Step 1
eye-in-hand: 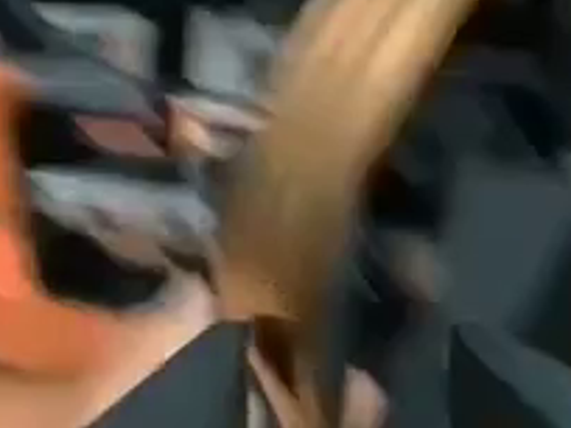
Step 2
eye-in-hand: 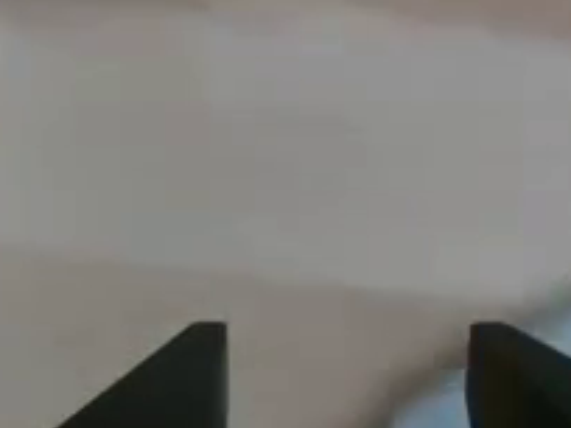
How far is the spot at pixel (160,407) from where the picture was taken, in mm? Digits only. 81
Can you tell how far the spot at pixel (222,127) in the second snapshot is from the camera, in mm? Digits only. 141
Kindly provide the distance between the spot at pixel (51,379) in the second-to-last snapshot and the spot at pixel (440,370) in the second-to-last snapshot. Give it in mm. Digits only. 282
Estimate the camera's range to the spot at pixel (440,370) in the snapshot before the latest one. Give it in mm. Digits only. 136
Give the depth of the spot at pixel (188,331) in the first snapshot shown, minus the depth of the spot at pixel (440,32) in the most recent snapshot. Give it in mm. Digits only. 283
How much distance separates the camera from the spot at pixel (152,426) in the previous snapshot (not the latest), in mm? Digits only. 77
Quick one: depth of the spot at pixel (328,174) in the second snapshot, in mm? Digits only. 146
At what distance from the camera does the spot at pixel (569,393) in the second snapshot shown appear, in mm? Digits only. 84
